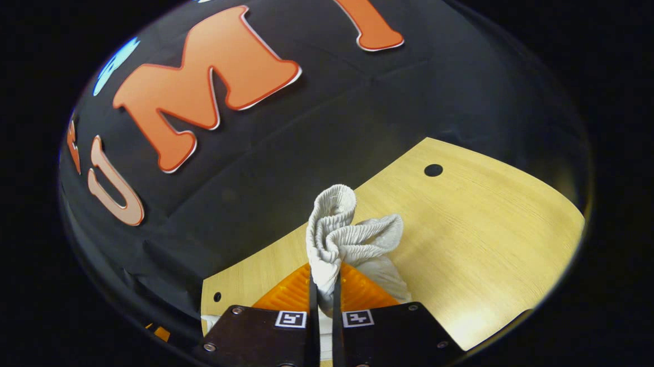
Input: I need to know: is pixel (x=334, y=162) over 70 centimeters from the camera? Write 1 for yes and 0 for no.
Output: 0
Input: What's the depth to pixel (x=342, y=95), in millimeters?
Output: 328 millimeters.
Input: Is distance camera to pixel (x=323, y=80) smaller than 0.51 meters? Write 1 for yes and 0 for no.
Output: 1
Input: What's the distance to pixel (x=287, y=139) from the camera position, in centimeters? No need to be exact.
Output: 35 centimeters.
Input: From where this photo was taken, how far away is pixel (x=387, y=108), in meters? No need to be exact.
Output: 0.39 meters.
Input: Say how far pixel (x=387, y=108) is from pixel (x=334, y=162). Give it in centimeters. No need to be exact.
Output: 21 centimeters.
